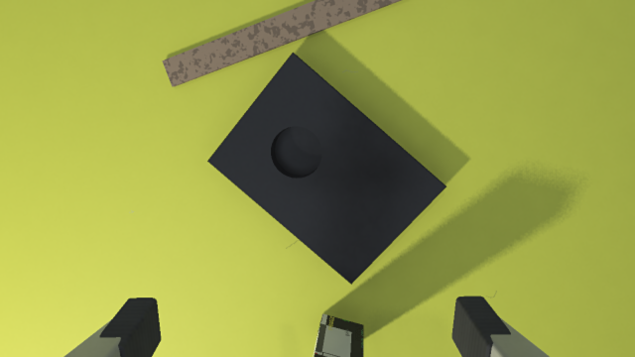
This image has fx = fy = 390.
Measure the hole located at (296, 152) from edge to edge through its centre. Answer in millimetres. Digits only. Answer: 29
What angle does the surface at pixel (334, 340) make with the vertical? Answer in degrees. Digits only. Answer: 0
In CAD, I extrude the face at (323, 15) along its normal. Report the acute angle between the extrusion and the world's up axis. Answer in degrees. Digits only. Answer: 0
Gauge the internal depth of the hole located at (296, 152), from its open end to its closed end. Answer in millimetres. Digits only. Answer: 11
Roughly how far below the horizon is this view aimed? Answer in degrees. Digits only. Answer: 78
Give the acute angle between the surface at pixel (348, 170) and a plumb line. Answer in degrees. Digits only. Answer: 90
